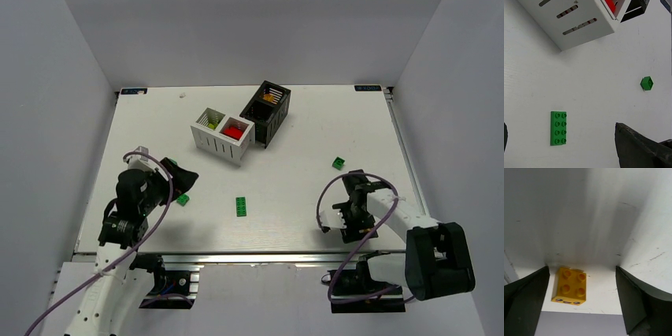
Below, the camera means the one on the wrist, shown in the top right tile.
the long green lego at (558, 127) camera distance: 0.370 m
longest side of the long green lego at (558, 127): 0.064 m
